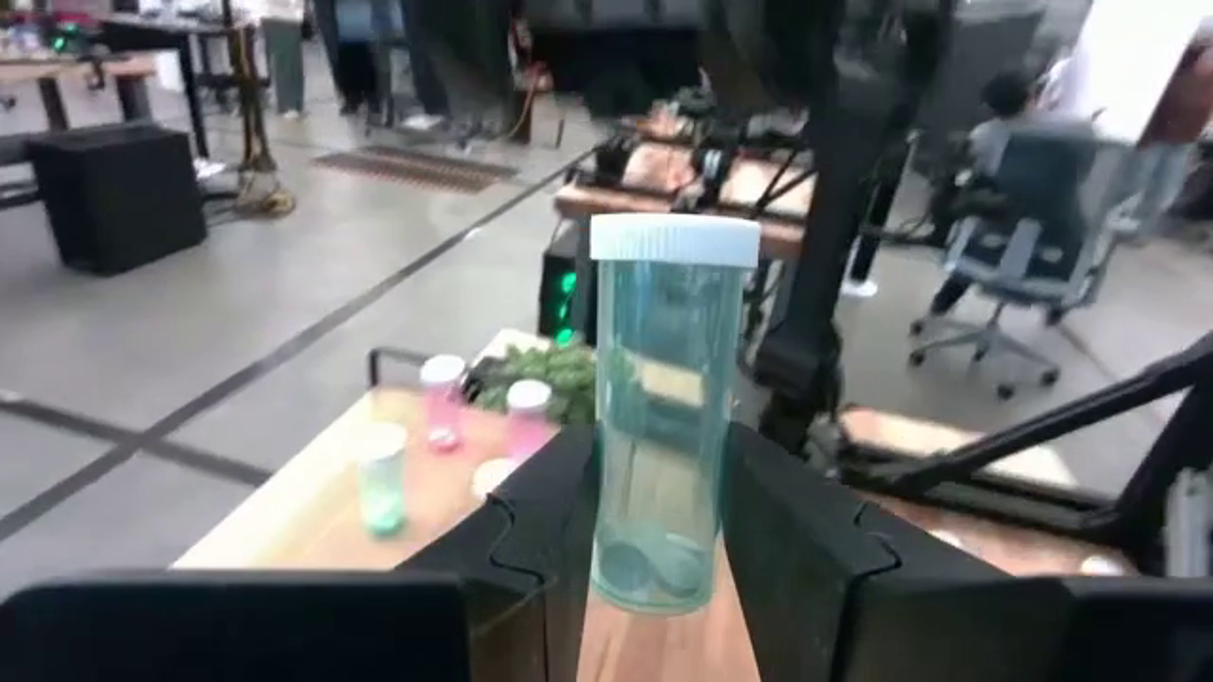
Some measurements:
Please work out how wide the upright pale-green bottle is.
2.2 cm

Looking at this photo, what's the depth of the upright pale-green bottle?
9.9 cm

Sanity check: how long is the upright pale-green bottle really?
6.6 cm

